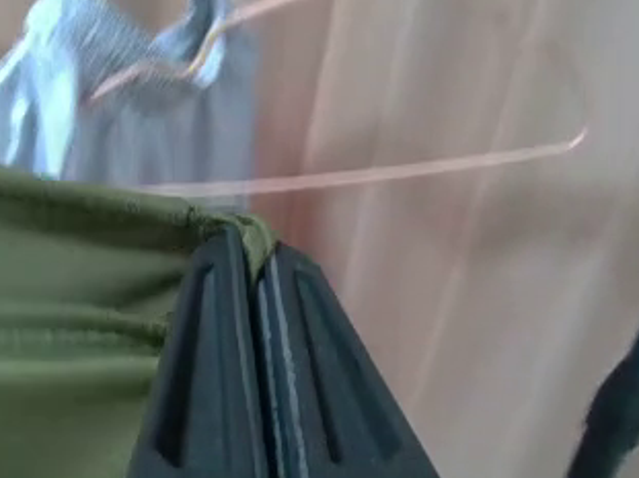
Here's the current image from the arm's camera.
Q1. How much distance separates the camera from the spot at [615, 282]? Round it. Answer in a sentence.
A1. The estimated depth of the spot at [615, 282] from the camera is 72 cm.

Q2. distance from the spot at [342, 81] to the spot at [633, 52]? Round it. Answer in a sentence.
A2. A string stretched from the spot at [342, 81] to the spot at [633, 52] would measure 25 cm.

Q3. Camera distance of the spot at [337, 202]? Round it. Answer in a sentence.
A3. Along the camera's viewing axis, the spot at [337, 202] is 75 cm out.

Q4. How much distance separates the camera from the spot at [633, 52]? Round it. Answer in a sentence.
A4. The estimated depth of the spot at [633, 52] from the camera is 65 cm.

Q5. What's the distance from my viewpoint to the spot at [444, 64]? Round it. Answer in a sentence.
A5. Along the camera's viewing axis, the spot at [444, 64] is 68 cm out.

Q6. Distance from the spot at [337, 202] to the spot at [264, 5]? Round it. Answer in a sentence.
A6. The actual distance between the spot at [264, 5] and the spot at [337, 202] is close to 22 cm.

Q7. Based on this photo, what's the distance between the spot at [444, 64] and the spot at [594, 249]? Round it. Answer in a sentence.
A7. The direct distance between the spot at [444, 64] and the spot at [594, 249] works out to 24 cm.

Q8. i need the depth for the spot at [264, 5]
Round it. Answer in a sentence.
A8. The image puts the spot at [264, 5] at a depth of 67 cm.

